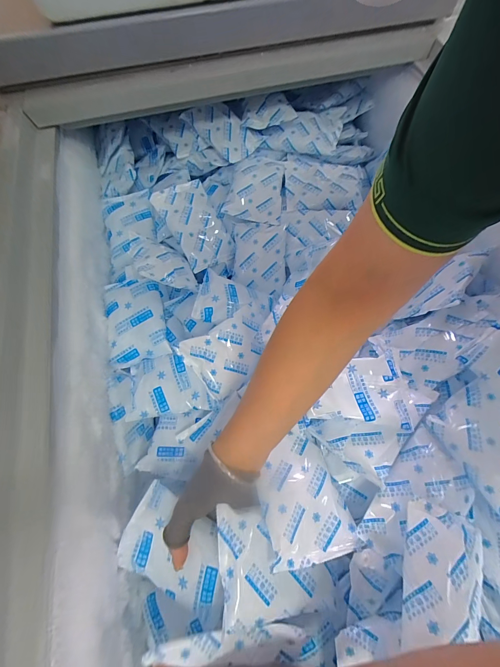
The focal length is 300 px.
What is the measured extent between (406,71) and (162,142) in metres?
0.47

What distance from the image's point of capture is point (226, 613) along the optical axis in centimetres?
27.6

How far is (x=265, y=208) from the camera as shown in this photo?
1.830 ft

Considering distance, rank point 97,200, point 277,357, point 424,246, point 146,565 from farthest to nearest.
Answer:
point 97,200, point 146,565, point 277,357, point 424,246

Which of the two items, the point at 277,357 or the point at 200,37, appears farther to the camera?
the point at 200,37

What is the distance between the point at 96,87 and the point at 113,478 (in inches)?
22.48

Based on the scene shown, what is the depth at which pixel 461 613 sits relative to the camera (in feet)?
0.86

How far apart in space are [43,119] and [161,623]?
712mm

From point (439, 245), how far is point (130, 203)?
0.55 metres

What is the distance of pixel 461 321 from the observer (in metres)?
0.41

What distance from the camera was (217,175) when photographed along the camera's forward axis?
60.5 centimetres

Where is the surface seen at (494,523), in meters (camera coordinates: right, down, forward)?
(0.273, 0.212, 0.335)

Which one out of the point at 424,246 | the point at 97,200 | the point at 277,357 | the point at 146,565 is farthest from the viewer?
the point at 97,200

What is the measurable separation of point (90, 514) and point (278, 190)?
56.2 centimetres

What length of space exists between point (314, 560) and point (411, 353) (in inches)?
10.91

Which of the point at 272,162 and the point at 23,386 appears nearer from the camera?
the point at 23,386

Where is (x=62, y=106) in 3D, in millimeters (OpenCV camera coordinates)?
(-287, -348, 460)

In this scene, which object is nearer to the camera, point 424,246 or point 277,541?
point 424,246

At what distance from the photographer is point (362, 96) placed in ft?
2.07

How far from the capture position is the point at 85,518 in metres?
0.29

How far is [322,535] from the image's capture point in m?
0.32

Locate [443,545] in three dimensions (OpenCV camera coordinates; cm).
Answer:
(18.5, 20.2, 28.6)

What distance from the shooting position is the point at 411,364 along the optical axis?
1.335 feet
